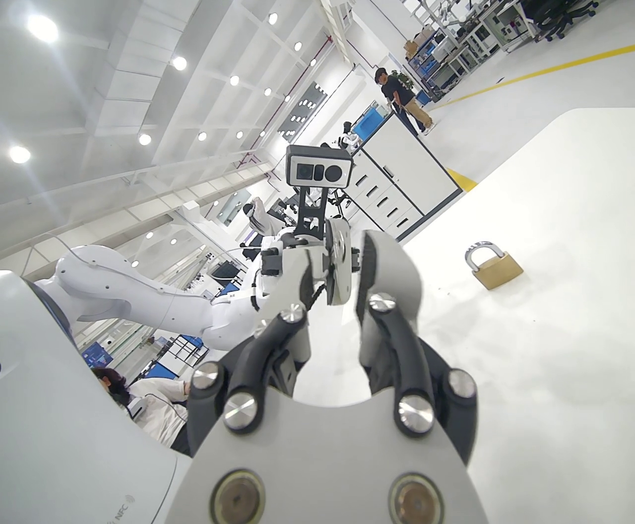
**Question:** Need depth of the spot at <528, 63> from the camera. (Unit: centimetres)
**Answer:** 294.8 centimetres

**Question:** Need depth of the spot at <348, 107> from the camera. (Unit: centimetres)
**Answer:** 576.5 centimetres

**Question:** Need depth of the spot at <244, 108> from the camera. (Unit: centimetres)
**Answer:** 516.1 centimetres

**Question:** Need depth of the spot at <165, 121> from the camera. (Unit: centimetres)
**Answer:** 383.5 centimetres

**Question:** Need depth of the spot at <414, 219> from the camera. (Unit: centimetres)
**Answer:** 250.0 centimetres

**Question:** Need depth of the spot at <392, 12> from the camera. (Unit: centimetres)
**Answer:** 463.1 centimetres

